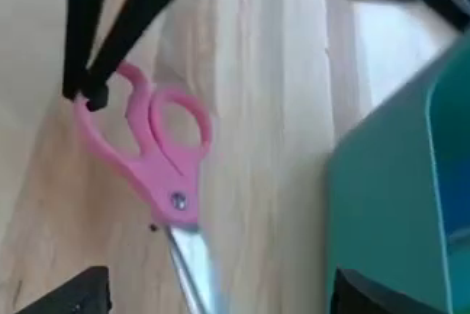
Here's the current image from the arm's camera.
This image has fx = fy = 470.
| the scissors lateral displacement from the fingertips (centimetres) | left: 1.6 |
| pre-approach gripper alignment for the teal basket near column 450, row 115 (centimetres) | right: 15.7, up: 0.8 |
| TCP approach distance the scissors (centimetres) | 7.0 |
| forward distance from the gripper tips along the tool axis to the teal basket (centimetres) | 19.0 |
